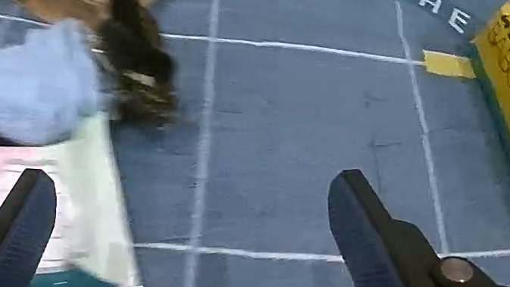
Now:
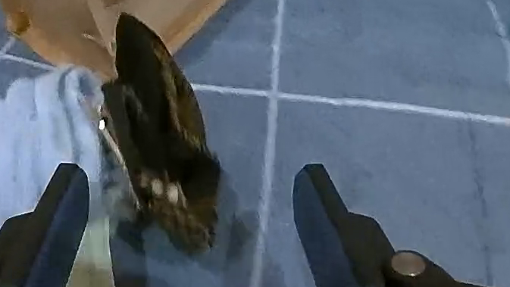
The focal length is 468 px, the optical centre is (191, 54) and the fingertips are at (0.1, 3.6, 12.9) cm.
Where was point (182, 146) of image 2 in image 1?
[154, 54]
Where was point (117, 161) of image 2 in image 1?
[109, 74]
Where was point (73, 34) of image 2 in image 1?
out of view
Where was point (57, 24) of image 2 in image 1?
out of view
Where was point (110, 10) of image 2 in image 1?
out of view
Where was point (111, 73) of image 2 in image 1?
[103, 18]
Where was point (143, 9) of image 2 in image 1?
out of view
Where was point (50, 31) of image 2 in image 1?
out of view
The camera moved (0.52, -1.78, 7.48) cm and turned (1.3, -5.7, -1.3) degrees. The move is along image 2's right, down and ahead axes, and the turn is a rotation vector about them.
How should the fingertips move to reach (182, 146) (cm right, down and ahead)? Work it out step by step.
In image 1: (154, 54)
Lens distortion: small
Without the rotation = (154, 54) rotated by (-1.3, 5.7, 1.3) degrees = (201, 64)
Parallax in y = 64 - 146 = -82 px
Pixels from centre = 64 - 54 = 10 px
Depth = (focal length × move down - pixels from centre × move ahead) / parallax = (468 × (-1.78) - 10 × 7.48) / (-82) = (-833.04 - 74.8) / (-82) = -907.84 / (-82) = 11.1 cm
Right of the camera = (x - centre x) × depth / focal length = (182 - 191) × 11.1 / 468 = -0.2 cm
Down from the camera = (y - centre y) × depth / focal length = (146 - 54) × 11.1 / 468 = 2.2 cm
From the fingertips = (right, down, depth) - fingertips = (-0.2, 2.2, 11.1) - (0.1, 3.6, 12.9) = (-0.3, -1.4, -1.8) cm
Is that point where the fingertips would close? no
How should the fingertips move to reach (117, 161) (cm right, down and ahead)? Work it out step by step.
In image 1: (109, 74)
Lens distortion: small
Without the rotation = (109, 74) rotated by (-1.3, 5.7, 1.3) degrees = (156, 83)
Parallax in y = 83 - 161 = -78 px
Pixels from centre = 83 - 54 = 29 px
Depth = (focal length × move down - pixels from centre × move ahead) / parallax = (468 × (-1.78) - 29 × 7.48) / (-78) = (-833.04 - 216.92) / (-78) = -1049.96 / (-78) = 13.5 cm
Right of the camera = (x - centre x) × depth / focal length = (117 - 191) × 13.5 / 468 = -2.1 cm
Down from the camera = (y - centre y) × depth / focal length = (161 - 54) × 13.5 / 468 = 3.1 cm
From the fingertips = (right, down, depth) - fingertips = (-2.1, 3.1, 13.5) - (0.1, 3.6, 12.9) = (-2.2, -0.5, 0.6) cm
Is that point where the fingertips would close? maybe
